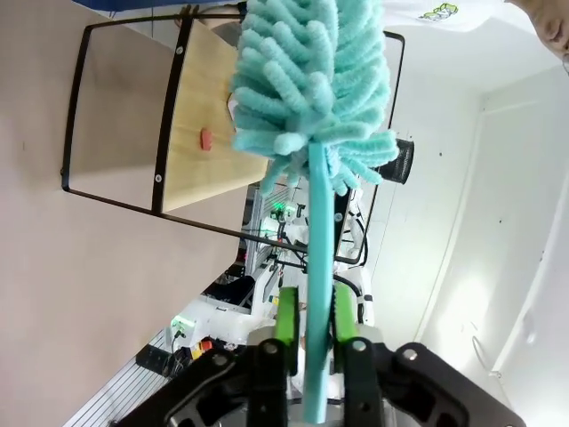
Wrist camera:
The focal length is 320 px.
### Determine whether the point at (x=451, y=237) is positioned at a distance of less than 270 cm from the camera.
no

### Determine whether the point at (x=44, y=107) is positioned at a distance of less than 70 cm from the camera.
yes

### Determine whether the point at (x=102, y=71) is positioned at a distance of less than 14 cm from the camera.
no

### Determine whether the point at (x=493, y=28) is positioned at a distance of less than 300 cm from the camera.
yes

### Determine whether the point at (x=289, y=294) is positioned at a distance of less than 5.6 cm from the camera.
no

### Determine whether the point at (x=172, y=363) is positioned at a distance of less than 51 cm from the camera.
no

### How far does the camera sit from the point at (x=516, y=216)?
223.0 cm, roughly.

